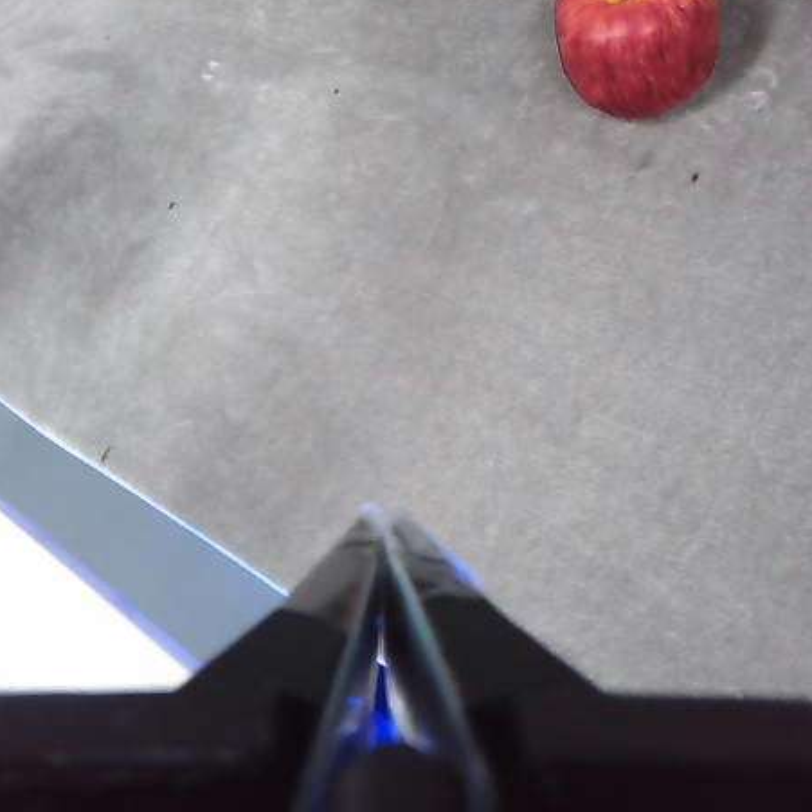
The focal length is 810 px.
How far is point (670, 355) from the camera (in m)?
0.34
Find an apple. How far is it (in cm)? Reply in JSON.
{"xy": [634, 9], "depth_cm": 33.7}
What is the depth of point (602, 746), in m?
0.05
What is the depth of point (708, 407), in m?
0.33
